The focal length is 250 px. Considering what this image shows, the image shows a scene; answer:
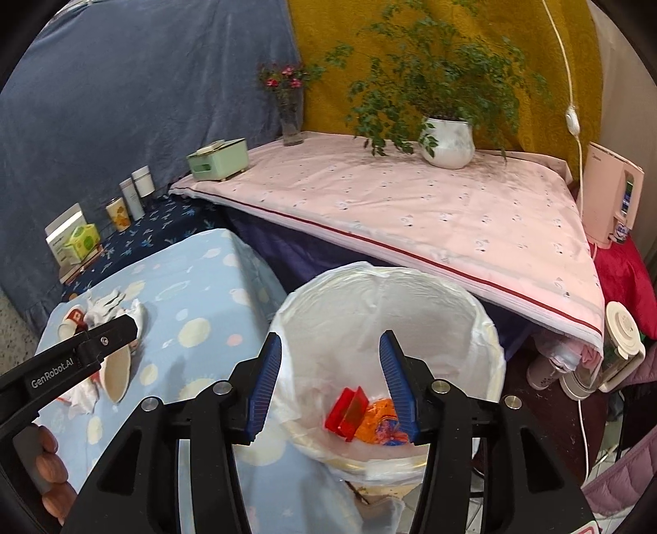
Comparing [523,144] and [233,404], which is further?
[523,144]

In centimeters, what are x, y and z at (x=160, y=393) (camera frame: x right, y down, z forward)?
(-20.5, 14.1, 23.4)

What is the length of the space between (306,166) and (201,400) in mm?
735

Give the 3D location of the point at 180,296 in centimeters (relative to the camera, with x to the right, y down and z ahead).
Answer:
(-24.9, 3.3, 37.1)

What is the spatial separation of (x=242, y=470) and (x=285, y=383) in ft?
0.324

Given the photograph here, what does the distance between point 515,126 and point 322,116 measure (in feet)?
3.125

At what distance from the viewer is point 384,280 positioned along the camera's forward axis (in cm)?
33.0

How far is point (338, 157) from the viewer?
2.433ft

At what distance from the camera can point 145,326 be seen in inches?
12.70

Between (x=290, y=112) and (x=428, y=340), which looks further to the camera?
(x=290, y=112)

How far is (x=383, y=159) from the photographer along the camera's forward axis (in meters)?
0.686

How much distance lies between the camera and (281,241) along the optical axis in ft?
2.702

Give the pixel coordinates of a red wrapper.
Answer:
[349, 411]

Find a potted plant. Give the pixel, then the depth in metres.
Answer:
(448, 143), 0.532 metres

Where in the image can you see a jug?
[621, 340]

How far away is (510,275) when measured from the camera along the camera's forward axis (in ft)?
0.854

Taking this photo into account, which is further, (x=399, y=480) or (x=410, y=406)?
(x=399, y=480)

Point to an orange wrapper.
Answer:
(380, 418)

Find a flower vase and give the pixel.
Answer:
(292, 123)

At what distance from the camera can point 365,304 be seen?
1.173 ft

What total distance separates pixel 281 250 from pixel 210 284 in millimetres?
480

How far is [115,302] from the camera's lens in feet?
1.225

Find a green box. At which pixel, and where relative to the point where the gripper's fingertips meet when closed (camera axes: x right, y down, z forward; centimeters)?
(220,160), offset (-34.0, -39.3, 54.8)
